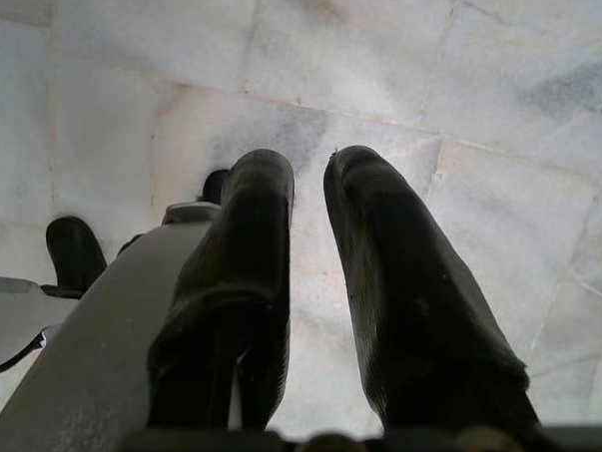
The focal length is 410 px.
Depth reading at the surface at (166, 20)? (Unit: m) Roughly 0.594 m.
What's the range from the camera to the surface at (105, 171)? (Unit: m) Roughly 0.619 m.
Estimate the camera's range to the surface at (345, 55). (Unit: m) Roughly 0.613 m.
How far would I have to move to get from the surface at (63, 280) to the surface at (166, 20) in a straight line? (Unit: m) Roughly 0.407 m.
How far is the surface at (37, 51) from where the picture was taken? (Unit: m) Roughly 0.592 m.
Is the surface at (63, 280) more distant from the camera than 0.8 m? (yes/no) No.
